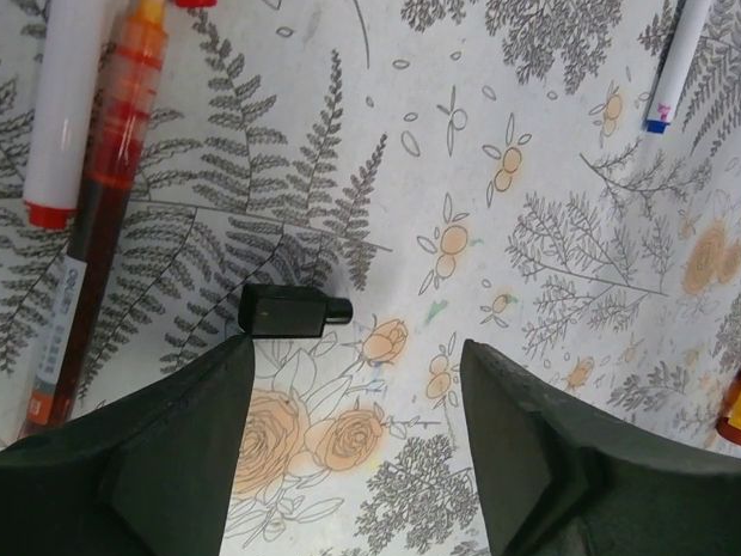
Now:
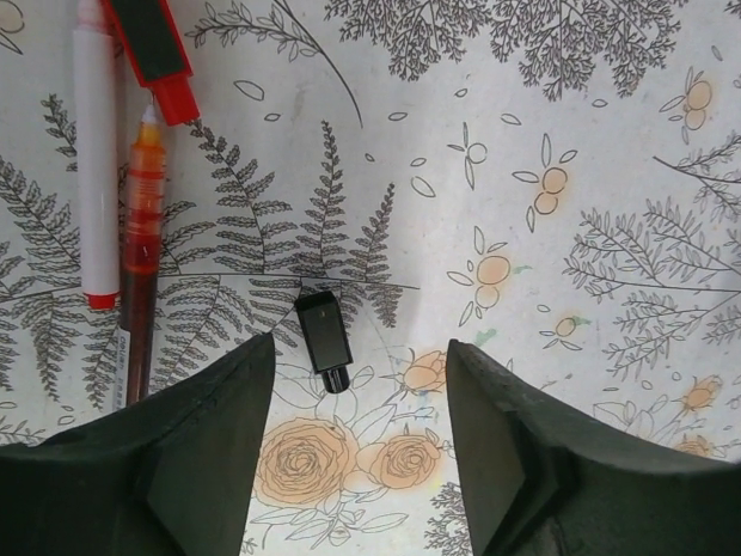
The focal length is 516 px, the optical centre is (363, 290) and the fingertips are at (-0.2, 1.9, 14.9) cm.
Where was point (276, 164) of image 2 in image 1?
[280, 87]
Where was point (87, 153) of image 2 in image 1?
[67, 11]
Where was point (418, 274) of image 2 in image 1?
[393, 235]
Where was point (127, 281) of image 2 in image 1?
[90, 195]
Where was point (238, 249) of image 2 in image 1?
[222, 179]
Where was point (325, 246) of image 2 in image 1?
[313, 192]
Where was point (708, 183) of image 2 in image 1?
[608, 185]
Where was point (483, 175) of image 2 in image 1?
[460, 142]
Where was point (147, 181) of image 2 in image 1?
[141, 66]
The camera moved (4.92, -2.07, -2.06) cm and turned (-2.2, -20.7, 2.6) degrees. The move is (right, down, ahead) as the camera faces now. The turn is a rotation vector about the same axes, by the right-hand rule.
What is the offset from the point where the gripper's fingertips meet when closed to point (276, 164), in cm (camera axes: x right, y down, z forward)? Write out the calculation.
Match in image 1: (280, 87)
Lens distortion: small
Without the rotation = (280, 87) rotated by (2.2, 20.7, -2.6) degrees = (459, 62)
Disparity in x = 459 - 276 = 183 px
Pixels from centre = 459 - 363 = 96 px
Depth = (focal length * move right - pixels from centre * move ahead) / disparity = (516 * 4.92 - 96 * (-2.06)) / 183 = (2538.72 - (-197.76)) / 183 = 2736.48 / 183 = 15.0 cm
Right of the camera = (x - centre x) * depth / focal length = (276 - 363) * 15.0 / 516 = -2.5 cm
Down from the camera = (y - centre y) * depth / focal length = (164 - 290) * 15.0 / 516 = -3.7 cm
Offset = (right, down, depth) - fingertips = (-2.5, -3.7, 15.0) - (-0.2, 1.9, 14.9) = (-2.3, -5.6, 0.1) cm
Would closing now pinch that exact spot? no
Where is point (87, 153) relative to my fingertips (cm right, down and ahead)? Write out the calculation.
Match in image 1: (67, 11)
Lens distortion: small
Without the rotation = (67, 11) rotated by (2.2, 20.7, -2.6) degrees = (266, 31)
Disparity in x = 266 - 87 = 179 px
Pixels from centre = 266 - 363 = -97 px
Depth = (focal length * move right - pixels from centre * move ahead) / disparity = (516 * 4.92 - (-97) * (-2.06)) / 179 = (2538.72 - 199.82) / 179 = 2338.9 / 179 = 13.1 cm
Right of the camera = (x - centre x) * depth / focal length = (87 - 363) * 13.1 / 516 = -7.0 cm
Down from the camera = (y - centre y) * depth / focal length = (153 - 290) * 13.1 / 516 = -3.5 cm
Offset = (right, down, depth) - fingertips = (-7.0, -3.5, 13.1) - (-0.2, 1.9, 14.9) = (-6.8, -5.4, -1.8) cm
Would closing now pinch that exact spot? no
